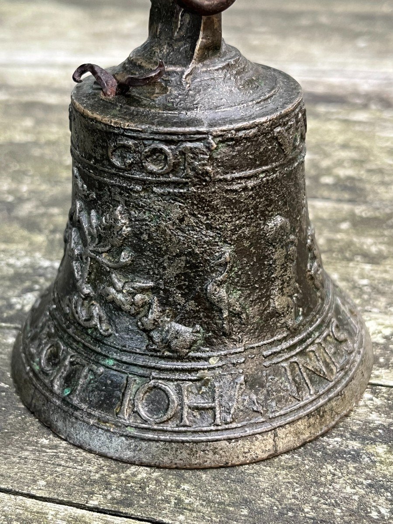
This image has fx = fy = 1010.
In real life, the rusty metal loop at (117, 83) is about 0.019 m long.
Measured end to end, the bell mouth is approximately 0.077 m.
